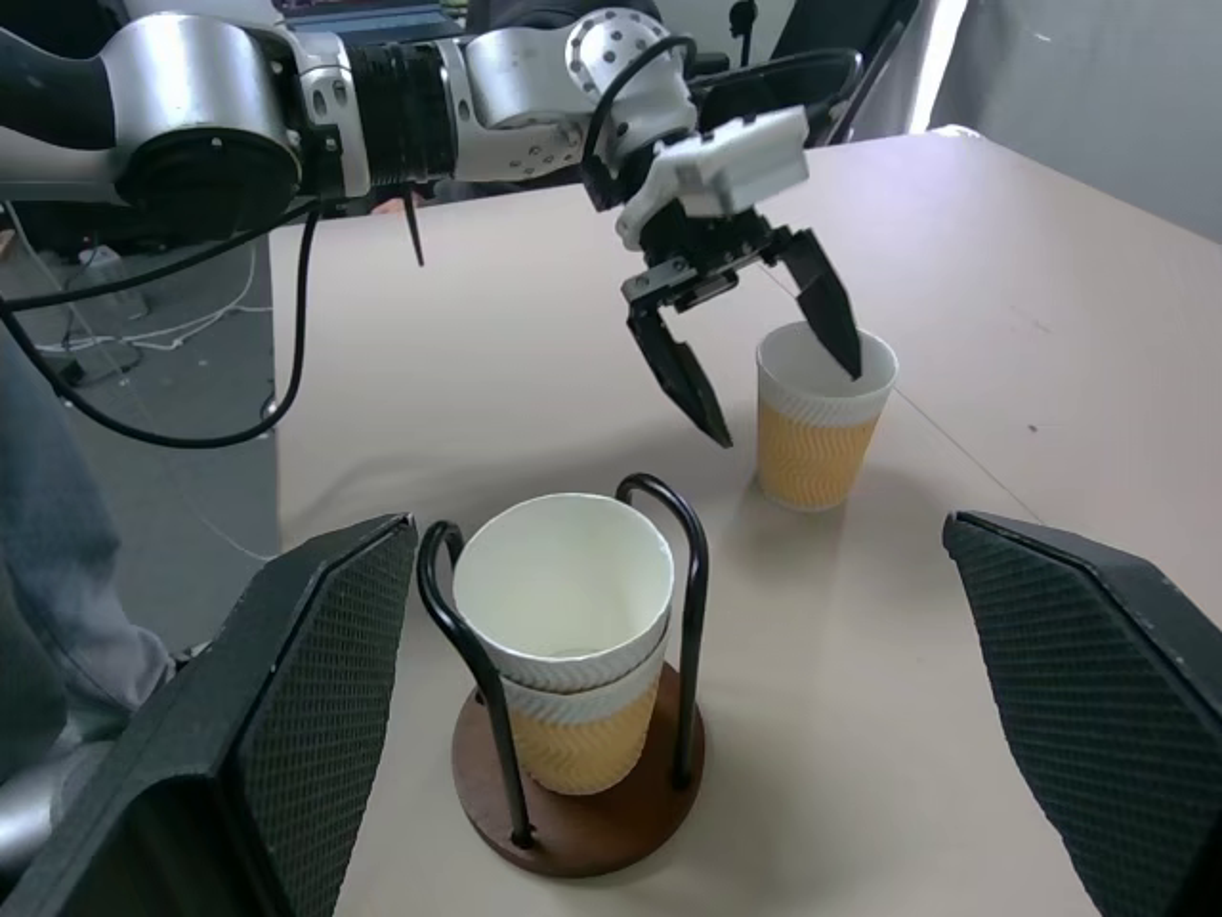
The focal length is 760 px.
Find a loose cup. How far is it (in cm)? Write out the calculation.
Position in the image: (818, 415)
Edges: (757, 408), (875, 427)
Apparent size = √((875 - 757)² + (427 - 408)²) = 120 px
Actual size ≈ 5.9 cm
Depth = focal length × actual size / apparent size = 760 × 5.9 / 120 = 37.4 cm
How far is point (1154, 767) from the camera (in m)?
0.07
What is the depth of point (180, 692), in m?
0.06
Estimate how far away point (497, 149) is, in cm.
34.5
